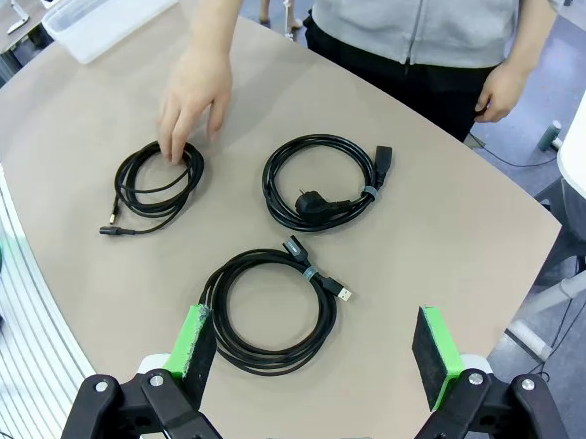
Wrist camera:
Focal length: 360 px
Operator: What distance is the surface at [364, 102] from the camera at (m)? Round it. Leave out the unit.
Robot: 0.55
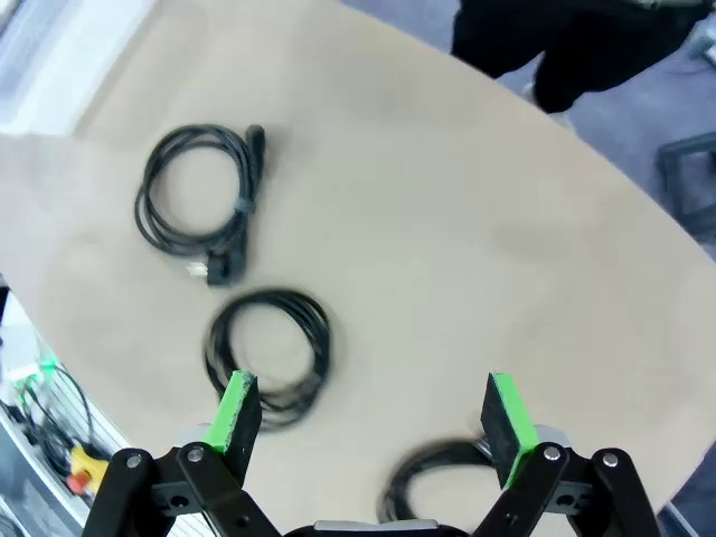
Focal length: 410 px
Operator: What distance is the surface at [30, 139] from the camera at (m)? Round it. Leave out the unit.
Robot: 0.48
